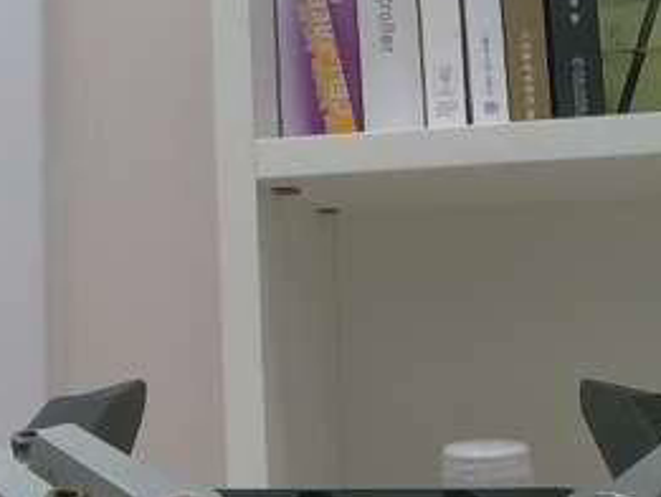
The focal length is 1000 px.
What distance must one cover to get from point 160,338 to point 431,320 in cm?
19.1

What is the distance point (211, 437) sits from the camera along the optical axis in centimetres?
69.9

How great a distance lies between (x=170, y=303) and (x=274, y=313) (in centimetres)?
25.1

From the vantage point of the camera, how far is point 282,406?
479mm

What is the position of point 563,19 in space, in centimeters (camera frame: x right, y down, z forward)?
(11.3, -11.2, 47.9)

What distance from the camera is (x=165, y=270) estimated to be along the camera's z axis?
0.71m

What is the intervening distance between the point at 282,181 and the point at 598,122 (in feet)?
0.47

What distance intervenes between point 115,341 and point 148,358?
27 mm

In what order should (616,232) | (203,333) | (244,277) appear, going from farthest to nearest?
(203,333) > (616,232) > (244,277)

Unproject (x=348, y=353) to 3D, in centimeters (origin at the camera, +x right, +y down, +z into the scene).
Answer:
(1.1, 6.9, 67.4)

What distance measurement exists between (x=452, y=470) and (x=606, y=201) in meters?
0.27

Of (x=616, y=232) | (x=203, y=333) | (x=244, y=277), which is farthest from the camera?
(x=203, y=333)

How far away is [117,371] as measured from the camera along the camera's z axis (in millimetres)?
712

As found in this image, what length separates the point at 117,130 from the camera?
0.71 m

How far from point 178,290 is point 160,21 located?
195 mm

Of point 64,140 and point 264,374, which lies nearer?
point 264,374

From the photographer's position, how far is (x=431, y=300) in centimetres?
66.7

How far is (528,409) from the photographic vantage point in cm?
65.7

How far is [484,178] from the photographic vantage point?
0.49 m

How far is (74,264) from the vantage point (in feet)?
2.35

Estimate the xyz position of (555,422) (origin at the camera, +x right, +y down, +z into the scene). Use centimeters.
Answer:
(14.5, 11.1, 65.5)

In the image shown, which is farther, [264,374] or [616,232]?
[616,232]

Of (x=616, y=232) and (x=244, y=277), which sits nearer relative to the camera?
(x=244, y=277)
